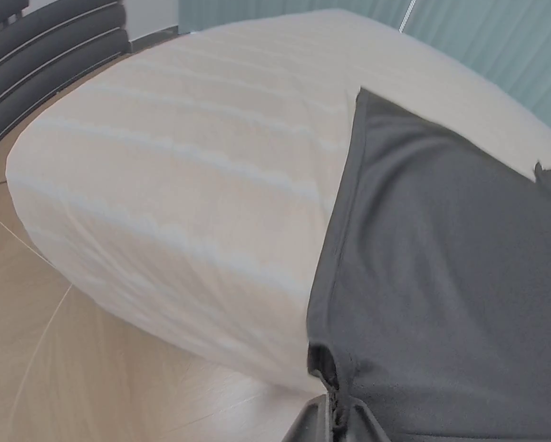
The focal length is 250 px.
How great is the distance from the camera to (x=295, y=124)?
0.884 ft

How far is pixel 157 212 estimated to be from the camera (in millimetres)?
197

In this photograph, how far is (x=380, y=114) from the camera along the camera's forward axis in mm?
303

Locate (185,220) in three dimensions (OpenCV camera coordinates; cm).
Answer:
(-6.9, -0.2, 19.2)

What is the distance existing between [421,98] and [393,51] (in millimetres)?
353

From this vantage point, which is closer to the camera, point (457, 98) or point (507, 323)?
point (507, 323)

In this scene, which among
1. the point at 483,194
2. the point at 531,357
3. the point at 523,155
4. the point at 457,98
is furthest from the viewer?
the point at 457,98

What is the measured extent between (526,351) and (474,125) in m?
0.45

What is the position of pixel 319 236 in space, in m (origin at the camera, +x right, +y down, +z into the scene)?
(0.033, 0.011, 0.187)

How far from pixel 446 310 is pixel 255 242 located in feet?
0.50

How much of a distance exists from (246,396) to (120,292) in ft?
1.14

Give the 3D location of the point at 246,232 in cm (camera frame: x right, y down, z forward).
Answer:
(-2.2, 0.8, 18.7)

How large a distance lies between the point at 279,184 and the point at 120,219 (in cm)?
13.6

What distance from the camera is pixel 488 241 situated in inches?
7.43

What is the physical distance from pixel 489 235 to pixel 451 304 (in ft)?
0.37

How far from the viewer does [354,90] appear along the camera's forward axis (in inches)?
13.99

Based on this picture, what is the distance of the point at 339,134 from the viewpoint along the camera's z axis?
0.883 feet

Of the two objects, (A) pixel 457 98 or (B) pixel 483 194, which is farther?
(A) pixel 457 98

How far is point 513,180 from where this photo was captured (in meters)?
0.27

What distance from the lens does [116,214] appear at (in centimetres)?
20.0

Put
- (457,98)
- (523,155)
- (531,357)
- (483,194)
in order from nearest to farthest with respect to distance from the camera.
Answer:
1. (531,357)
2. (483,194)
3. (523,155)
4. (457,98)

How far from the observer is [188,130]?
0.25 m

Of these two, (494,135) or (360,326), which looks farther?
(494,135)
